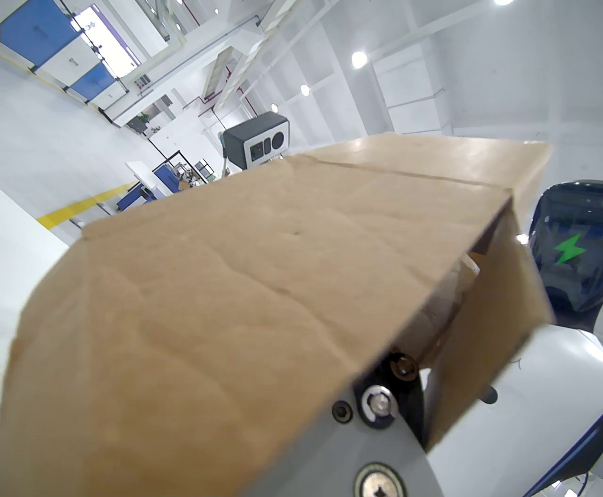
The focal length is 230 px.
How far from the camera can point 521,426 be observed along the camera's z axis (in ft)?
0.79

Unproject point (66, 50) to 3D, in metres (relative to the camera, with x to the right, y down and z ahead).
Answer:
(-3.922, -3.516, 3.336)

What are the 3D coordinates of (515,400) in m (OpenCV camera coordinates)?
(0.279, 0.184, 0.256)

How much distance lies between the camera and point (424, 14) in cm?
251.1

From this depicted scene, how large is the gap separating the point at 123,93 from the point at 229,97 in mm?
2597

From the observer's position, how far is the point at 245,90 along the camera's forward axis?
20.125ft

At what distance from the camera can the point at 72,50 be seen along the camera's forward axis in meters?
3.43

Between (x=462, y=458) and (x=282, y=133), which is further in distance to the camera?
(x=462, y=458)

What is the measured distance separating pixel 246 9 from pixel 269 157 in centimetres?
684.5

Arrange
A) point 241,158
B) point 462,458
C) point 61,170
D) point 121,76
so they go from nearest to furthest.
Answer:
point 241,158 → point 462,458 → point 61,170 → point 121,76

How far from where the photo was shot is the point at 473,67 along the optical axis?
2.56 m

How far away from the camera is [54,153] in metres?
2.26

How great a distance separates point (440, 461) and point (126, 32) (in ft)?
25.99

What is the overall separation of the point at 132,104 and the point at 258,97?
3180 mm

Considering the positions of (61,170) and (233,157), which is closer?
(233,157)

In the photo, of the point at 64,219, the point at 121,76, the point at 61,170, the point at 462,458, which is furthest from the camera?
the point at 121,76

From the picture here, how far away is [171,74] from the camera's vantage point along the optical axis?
510.7 cm

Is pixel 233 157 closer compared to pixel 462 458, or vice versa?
pixel 233 157

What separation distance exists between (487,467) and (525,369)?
131mm

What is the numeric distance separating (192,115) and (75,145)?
10.351 ft

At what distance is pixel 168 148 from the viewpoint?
5.23 m

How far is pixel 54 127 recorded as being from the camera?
2.67 meters

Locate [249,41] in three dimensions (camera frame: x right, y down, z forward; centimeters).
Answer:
(-99.7, -486.5, 487.6)
